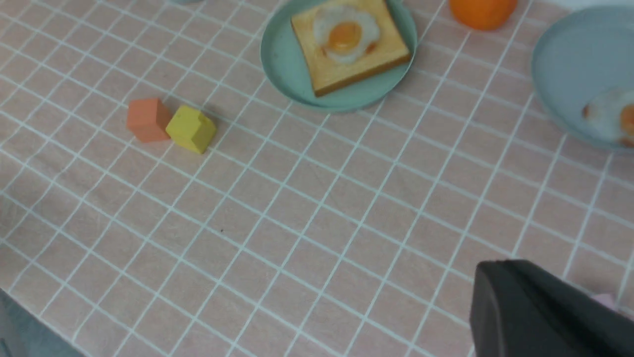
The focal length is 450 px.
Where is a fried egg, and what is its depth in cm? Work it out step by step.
Position in the image: (346, 31)
Edge pixels: (313, 22), (375, 46)
Apparent span = sqrt((375 - 313)^2 + (46 - 22)^2) = 66 px
Actual span: about 8.0 cm
Distance = focal length * actual span / apparent span = 450 * 8.0 / 66 = 54.5 cm
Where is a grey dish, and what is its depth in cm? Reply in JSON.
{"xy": [582, 65], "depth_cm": 50.4}
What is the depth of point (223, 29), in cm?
59.7
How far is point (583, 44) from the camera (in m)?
0.513
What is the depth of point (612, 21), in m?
0.512
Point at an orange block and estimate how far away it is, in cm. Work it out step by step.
Position in the image: (148, 113)
Edge pixels: (146, 98), (151, 141)
Apparent span = sqrt((151 - 146)^2 + (141 - 98)^2) = 43 px
Actual span: about 4.9 cm
Distance = focal length * actual span / apparent span = 450 * 4.9 / 43 = 51.3 cm
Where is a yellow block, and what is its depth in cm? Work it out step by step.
Position in the image: (190, 129)
Edge pixels: (173, 117), (210, 141)
Apparent span = sqrt((210 - 173)^2 + (141 - 117)^2) = 44 px
Actual span: about 4.7 cm
Distance = focal length * actual span / apparent span = 450 * 4.7 / 44 = 48.1 cm
